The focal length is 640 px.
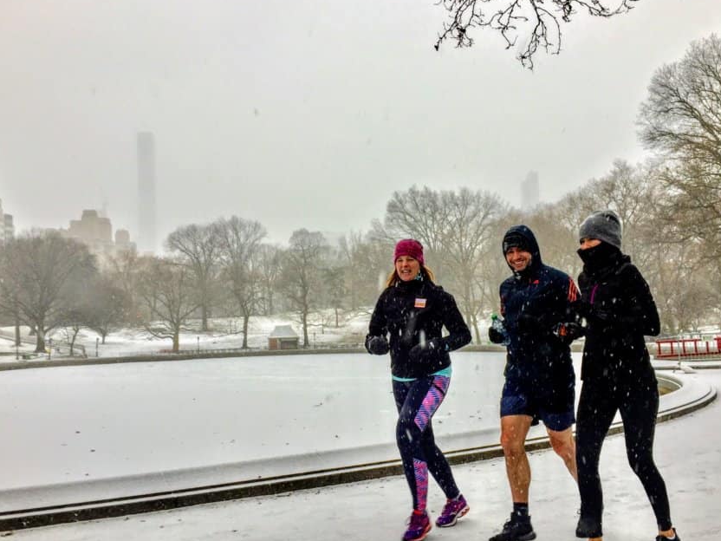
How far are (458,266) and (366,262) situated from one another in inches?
348

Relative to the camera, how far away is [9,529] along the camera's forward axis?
4329 millimetres

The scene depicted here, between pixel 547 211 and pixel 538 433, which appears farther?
pixel 547 211

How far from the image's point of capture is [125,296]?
51.4m

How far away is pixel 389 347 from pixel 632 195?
40.0m

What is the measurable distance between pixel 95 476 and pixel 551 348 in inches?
175

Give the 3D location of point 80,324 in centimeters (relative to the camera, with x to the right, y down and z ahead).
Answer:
(-2009, 390, 4615)

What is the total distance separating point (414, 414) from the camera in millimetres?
3806

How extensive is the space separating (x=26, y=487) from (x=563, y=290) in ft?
14.2

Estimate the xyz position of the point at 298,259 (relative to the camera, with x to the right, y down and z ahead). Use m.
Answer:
(-4.70, -0.81, 48.68)

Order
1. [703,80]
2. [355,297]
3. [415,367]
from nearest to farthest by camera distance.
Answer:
[415,367], [703,80], [355,297]

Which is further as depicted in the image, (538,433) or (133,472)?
(538,433)

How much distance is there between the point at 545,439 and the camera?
662 centimetres

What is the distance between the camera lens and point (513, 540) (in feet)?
11.4

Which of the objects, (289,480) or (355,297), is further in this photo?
(355,297)

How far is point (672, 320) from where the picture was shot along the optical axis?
4030cm

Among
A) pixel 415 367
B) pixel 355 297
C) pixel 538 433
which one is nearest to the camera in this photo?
pixel 415 367

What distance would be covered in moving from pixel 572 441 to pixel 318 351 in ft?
103

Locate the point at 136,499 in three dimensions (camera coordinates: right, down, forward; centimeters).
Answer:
(-166, 170, 475)

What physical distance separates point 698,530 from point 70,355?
44.3m

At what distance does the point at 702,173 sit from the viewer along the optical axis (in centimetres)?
2864

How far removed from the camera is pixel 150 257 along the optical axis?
7269cm

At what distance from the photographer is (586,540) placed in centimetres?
336
